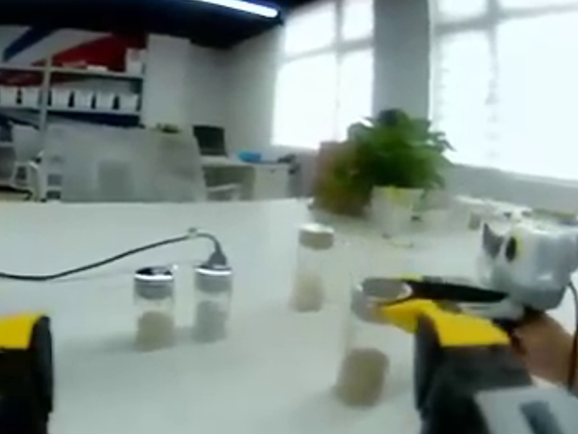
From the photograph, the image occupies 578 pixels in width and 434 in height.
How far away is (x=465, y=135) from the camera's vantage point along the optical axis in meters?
2.440

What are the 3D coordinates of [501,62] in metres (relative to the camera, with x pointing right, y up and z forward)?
(1.592, 1.016, 2.104)

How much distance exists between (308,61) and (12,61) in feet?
13.181

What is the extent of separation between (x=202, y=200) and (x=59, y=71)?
3502 mm

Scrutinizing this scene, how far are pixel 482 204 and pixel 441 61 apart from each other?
186.7 cm

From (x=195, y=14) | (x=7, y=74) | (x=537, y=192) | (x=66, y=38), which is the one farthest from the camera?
(x=195, y=14)

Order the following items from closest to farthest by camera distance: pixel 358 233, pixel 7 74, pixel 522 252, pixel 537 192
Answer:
pixel 522 252 < pixel 358 233 < pixel 537 192 < pixel 7 74

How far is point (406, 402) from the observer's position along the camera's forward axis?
0.328 metres

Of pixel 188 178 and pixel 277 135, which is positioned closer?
pixel 188 178

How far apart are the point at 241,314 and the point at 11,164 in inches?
193.01

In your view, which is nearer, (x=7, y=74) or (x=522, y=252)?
(x=522, y=252)

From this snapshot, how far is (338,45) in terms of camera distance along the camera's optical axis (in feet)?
11.380

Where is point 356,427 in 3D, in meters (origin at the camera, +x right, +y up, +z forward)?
(0.070, -0.198, 0.292)

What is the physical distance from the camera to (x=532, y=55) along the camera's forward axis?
6.214 feet

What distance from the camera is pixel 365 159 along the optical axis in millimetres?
1131

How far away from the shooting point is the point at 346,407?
323mm

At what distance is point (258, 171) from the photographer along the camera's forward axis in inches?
130.92

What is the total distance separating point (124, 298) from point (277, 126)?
4.116 m

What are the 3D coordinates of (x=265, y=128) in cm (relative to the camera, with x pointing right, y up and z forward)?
(-29.6, 115.8, 460.6)

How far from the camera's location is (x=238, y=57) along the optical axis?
198.07 inches

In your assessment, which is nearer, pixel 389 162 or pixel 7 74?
pixel 389 162

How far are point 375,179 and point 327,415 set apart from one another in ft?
2.993

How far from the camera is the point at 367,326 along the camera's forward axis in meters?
0.313
